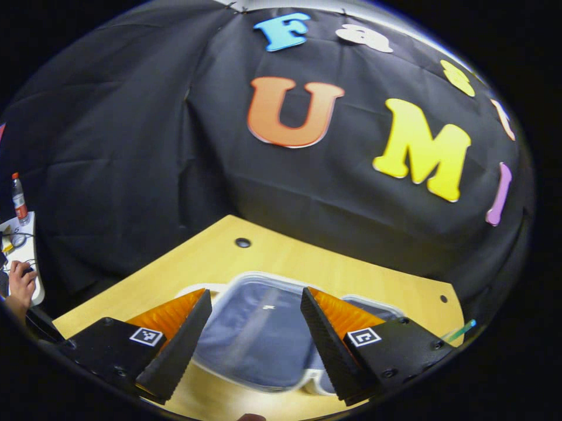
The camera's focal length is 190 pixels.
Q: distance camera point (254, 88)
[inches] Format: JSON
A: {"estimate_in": 19.9}
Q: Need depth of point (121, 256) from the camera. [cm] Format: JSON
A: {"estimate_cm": 49.7}
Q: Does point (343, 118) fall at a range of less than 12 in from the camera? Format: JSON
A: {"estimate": false}
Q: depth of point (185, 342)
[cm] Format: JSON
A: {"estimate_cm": 6.5}
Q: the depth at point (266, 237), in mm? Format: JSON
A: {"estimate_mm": 581}
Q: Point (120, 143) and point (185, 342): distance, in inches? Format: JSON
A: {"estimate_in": 24.8}
